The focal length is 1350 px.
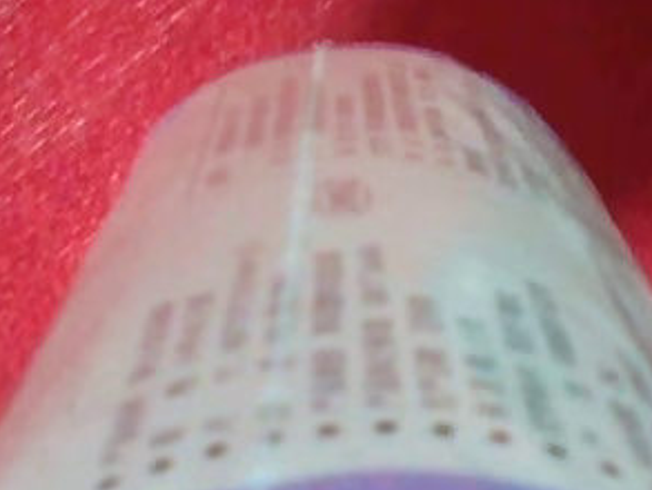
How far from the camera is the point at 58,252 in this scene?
248 mm

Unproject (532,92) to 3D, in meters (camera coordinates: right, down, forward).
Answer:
(0.036, -0.027, 0.237)

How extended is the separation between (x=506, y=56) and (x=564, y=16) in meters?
0.012

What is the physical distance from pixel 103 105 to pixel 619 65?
3.56 inches

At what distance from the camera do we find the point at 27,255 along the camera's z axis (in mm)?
248

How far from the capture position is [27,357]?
0.254m

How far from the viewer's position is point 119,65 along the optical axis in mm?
234

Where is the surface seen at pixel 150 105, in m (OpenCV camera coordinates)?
(-0.031, -0.025, 0.238)

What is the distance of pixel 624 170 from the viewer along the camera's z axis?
0.241 metres

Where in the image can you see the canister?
(368,355)

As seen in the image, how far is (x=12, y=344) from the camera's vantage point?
0.253 meters

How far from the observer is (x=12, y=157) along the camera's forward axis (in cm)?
24.0

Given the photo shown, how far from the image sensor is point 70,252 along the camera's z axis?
0.811 ft
